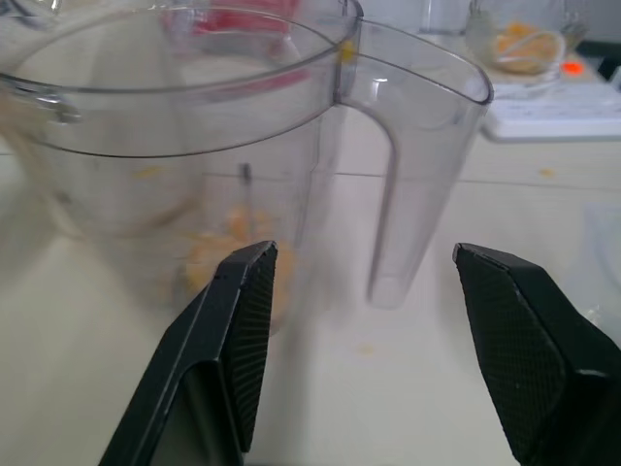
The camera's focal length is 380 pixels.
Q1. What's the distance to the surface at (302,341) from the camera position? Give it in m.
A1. The camera is 0.235m from the surface at (302,341).

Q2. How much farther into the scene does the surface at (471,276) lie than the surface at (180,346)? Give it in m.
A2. 0.030m behind.

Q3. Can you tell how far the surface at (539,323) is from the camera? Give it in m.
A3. Somewhere near 0.062m.

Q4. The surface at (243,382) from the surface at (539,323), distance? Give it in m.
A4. roughly 0.050m

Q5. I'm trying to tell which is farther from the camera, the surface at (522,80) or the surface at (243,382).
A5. That would be the surface at (522,80).

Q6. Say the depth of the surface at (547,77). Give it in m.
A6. The surface at (547,77) sits about 0.477m away.

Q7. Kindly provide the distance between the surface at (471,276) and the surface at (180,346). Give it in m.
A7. The distance is about 0.066m.

